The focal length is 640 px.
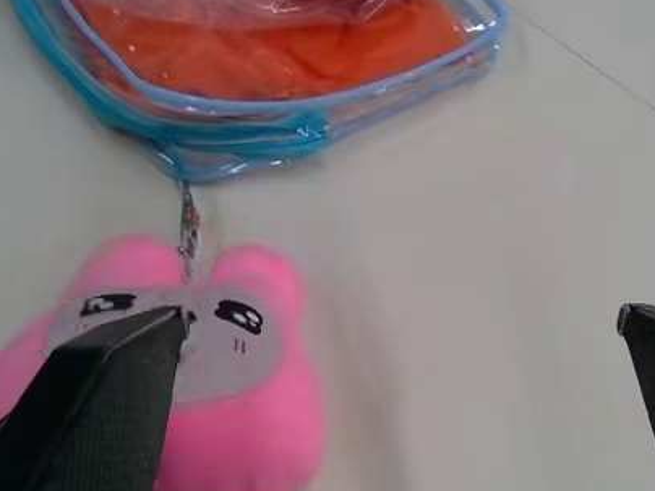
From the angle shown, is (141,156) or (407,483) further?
(141,156)

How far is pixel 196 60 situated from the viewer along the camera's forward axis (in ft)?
0.887

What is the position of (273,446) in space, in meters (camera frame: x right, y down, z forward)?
(-0.014, 0.051, 0.160)

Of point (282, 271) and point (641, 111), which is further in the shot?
point (641, 111)

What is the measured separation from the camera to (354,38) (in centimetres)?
30.5

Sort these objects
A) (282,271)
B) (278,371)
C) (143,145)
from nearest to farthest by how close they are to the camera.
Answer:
1. (278,371)
2. (282,271)
3. (143,145)

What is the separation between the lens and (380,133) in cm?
28.5

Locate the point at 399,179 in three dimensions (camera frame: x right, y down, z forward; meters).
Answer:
(0.031, -0.028, 0.271)

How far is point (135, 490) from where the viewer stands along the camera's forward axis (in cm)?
8.0

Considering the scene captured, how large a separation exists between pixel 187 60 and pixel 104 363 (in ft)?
0.717

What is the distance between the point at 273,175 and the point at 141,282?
91mm

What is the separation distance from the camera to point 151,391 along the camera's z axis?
0.087 m

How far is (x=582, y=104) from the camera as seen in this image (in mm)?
299

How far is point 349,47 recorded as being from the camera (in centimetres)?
30.1

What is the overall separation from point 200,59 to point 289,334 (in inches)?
5.61

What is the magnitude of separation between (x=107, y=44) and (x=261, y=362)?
171mm

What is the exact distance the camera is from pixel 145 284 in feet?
0.641

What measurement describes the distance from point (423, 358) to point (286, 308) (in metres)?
0.053

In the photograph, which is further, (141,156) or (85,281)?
(141,156)

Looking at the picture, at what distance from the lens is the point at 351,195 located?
26.5 cm

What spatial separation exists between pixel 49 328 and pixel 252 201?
0.107 m

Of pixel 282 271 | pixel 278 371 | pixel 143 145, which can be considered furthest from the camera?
pixel 143 145

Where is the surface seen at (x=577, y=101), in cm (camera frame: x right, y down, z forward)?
(11.8, -6.8, 30.1)
